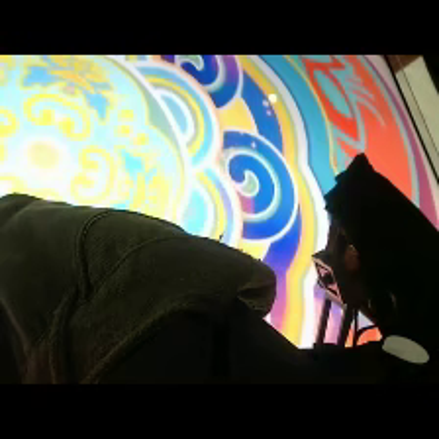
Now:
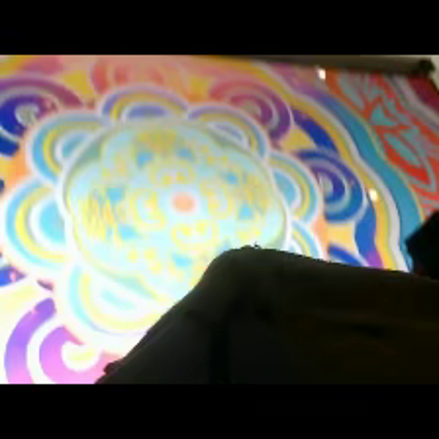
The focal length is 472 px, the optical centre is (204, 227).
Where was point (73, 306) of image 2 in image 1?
out of view
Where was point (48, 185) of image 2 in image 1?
out of view
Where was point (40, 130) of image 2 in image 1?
out of view
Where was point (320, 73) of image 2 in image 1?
out of view
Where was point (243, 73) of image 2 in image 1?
out of view
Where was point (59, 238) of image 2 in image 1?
out of view
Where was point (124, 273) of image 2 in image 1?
out of view
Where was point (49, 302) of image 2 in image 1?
out of view
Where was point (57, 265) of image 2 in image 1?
out of view
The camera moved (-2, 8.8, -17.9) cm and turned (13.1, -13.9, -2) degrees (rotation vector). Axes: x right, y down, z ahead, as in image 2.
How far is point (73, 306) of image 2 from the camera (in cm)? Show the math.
Match in image 1: out of view, so can't triangulate
Estimated depth ≈ 65.9 cm
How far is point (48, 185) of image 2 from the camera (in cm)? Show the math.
Match in image 1: out of view, so can't triangulate
Estimated depth ≈ 74.9 cm
